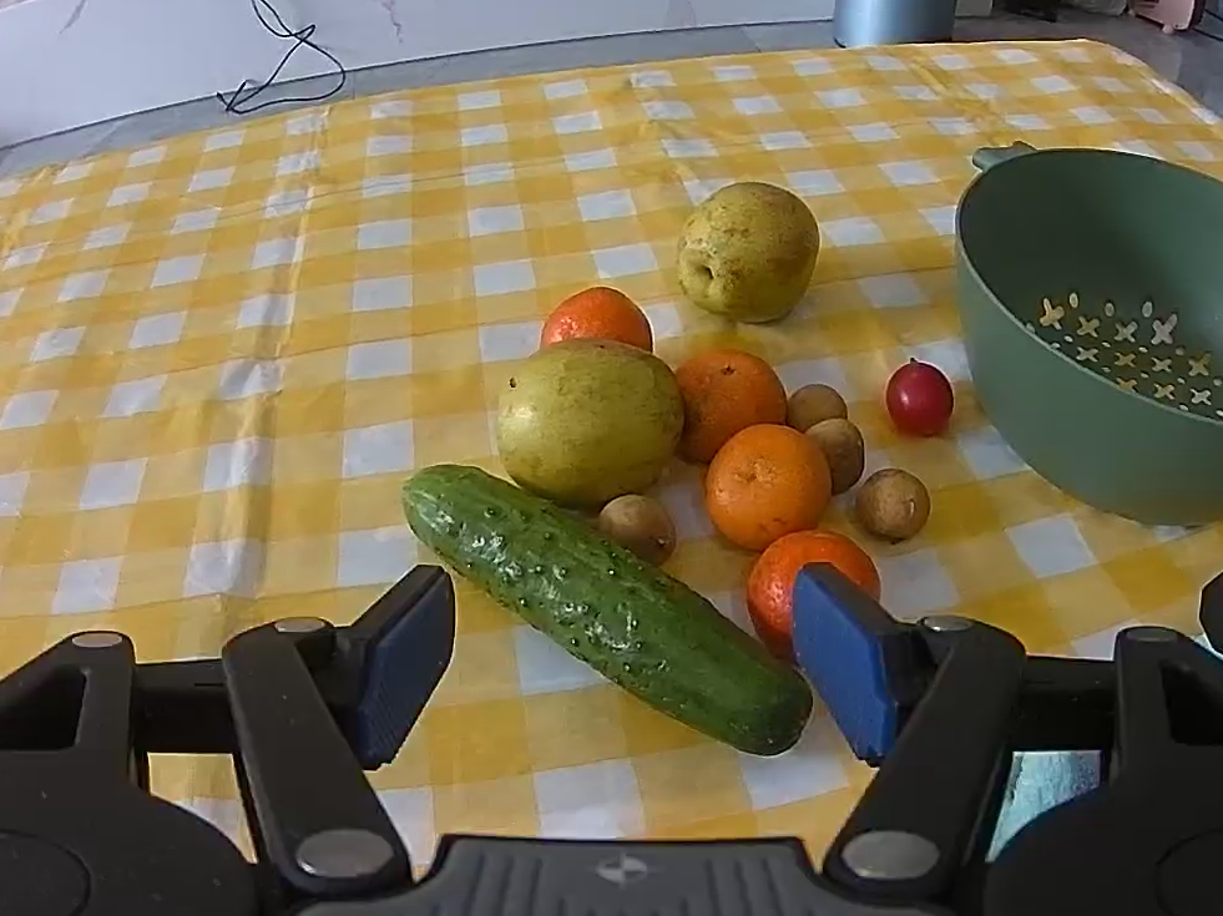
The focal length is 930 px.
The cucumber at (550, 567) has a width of 3.6 centimetres.
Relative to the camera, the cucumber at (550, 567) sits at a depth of 28.4 centimetres.
